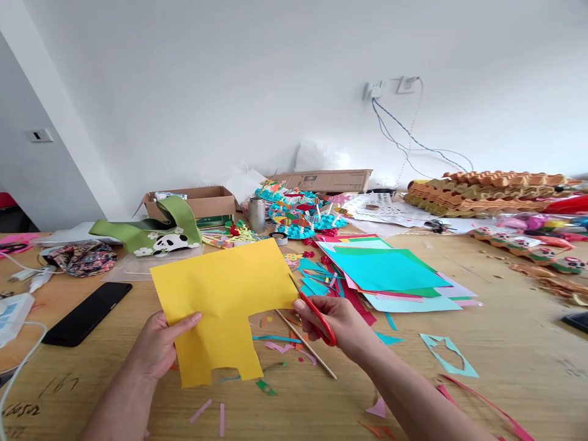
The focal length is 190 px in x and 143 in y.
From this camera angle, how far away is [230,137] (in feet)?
3.895

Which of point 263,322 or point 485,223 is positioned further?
point 485,223

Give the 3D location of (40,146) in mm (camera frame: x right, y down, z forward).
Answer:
(-1251, -501, 652)

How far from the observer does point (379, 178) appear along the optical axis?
1.389 m

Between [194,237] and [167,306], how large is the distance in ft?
1.099

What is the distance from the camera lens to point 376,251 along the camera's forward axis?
25.77 inches

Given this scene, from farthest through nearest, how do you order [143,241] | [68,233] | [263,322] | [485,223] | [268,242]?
[485,223]
[68,233]
[143,241]
[263,322]
[268,242]

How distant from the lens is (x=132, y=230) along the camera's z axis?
40.3 centimetres

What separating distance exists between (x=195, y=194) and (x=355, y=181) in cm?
73.5

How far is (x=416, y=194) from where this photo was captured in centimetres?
113.7

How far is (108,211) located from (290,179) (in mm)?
1168

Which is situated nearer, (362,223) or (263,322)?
(263,322)

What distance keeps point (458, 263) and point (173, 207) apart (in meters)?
0.801

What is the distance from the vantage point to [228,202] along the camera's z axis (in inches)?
26.55

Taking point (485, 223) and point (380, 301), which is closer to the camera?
point (380, 301)

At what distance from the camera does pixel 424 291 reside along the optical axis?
1.682 ft

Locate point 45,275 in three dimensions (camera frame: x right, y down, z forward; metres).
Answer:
(-0.672, 0.204, 0.362)

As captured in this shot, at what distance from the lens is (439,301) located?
493mm

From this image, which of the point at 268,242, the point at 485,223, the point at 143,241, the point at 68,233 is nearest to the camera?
the point at 268,242

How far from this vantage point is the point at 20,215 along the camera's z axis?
890 millimetres

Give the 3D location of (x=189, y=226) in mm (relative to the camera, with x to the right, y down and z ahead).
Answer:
(-300, 24, 498)

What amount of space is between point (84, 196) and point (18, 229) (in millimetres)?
804

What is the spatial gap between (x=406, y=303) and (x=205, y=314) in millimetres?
405
